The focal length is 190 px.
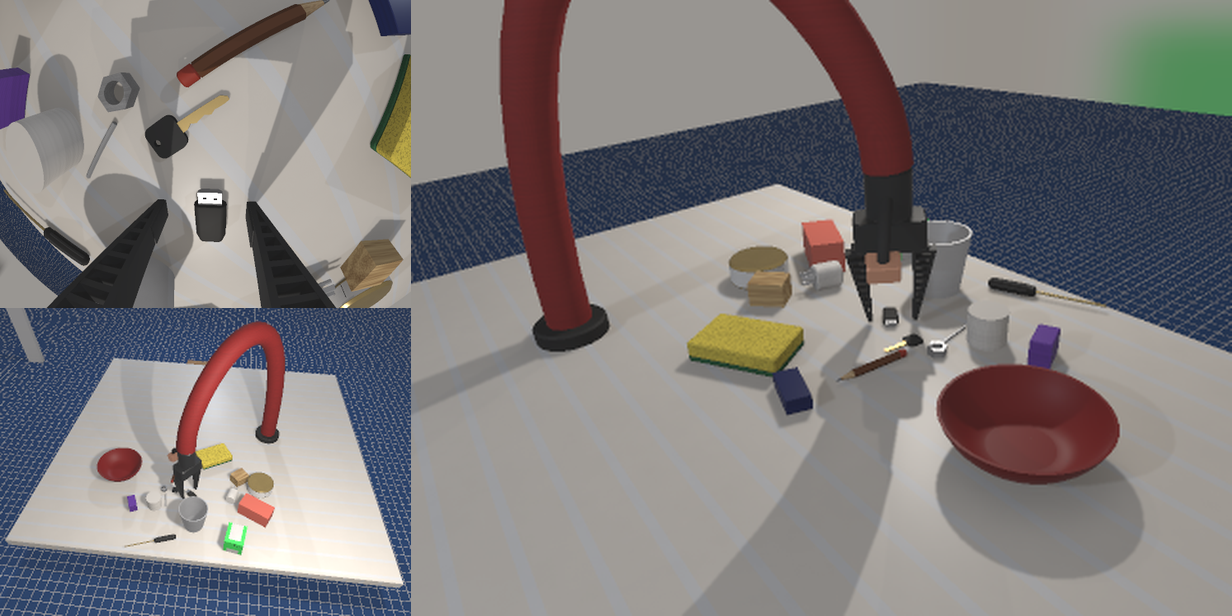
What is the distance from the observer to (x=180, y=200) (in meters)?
0.12

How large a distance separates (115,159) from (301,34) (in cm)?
13.0

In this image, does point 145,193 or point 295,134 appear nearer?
point 295,134

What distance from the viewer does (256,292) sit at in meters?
0.16

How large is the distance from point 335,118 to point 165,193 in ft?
0.37

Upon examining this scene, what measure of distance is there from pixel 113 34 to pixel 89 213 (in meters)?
0.13

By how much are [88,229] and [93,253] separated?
0.133ft

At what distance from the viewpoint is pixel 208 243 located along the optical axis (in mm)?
133

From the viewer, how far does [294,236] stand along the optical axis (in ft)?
0.41

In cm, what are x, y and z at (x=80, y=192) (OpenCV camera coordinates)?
(-10.1, 2.9, 13.0)

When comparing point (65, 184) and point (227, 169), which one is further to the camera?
point (65, 184)

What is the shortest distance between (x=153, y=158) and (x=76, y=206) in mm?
94

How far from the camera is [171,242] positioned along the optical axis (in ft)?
0.45

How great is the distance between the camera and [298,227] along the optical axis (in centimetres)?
12.0

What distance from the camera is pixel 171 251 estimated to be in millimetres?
141

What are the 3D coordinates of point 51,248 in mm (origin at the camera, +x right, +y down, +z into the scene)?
(-1664, 961, 1407)

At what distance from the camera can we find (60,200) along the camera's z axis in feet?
0.45

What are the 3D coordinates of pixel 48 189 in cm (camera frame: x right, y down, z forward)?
(-14.6, 3.0, 13.5)

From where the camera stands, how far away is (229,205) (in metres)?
0.12

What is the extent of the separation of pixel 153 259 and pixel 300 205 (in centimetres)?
12.8
